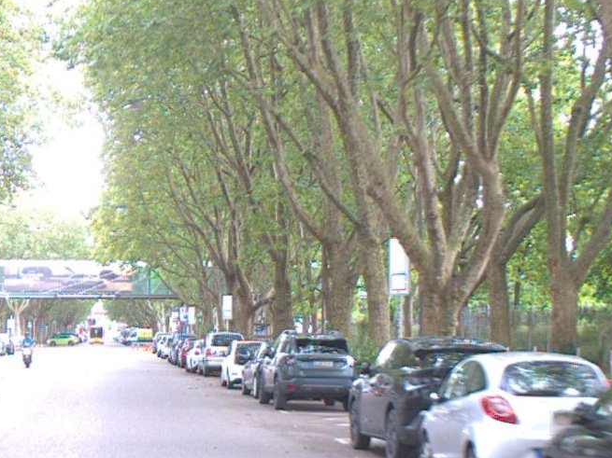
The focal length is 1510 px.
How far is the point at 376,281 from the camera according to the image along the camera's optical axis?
40.6 metres

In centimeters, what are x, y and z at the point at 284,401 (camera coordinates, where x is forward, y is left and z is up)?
(3337, 47, -365)

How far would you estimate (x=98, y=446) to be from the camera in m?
21.6

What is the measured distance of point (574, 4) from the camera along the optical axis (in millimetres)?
24892

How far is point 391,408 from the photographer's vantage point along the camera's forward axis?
20.8 metres

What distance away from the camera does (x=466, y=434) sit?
16193 millimetres

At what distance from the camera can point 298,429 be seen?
2682cm

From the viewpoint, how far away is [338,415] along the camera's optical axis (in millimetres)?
30815

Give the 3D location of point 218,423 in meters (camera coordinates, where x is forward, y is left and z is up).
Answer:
(28.09, 1.63, -3.48)

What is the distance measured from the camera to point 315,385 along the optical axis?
32.7 m

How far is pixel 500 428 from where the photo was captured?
1525cm
